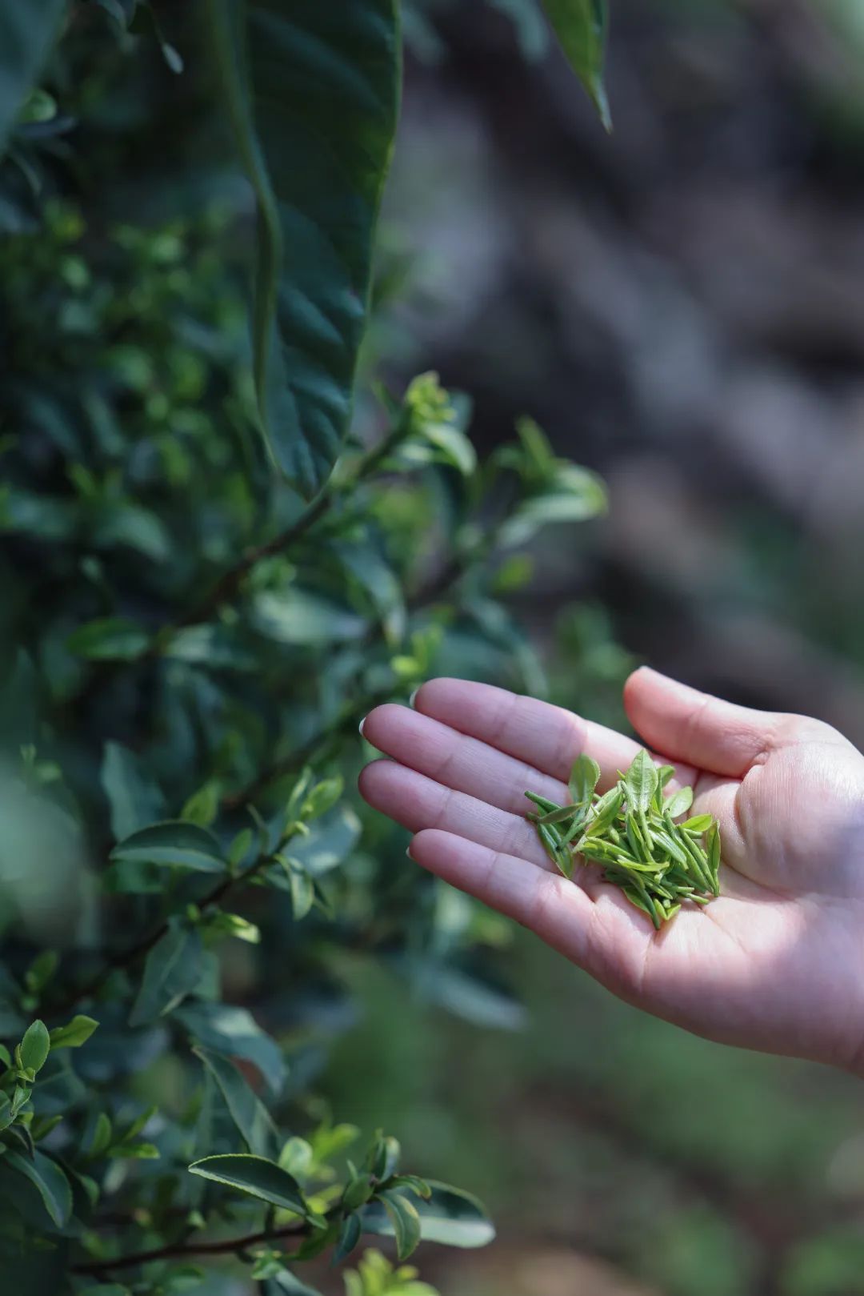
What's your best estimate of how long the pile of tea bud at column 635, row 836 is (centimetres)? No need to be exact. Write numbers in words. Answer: Seven centimetres.
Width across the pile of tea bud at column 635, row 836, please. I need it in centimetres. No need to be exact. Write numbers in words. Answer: Four centimetres.
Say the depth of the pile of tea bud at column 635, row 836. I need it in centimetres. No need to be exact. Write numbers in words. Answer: Forty-six centimetres.
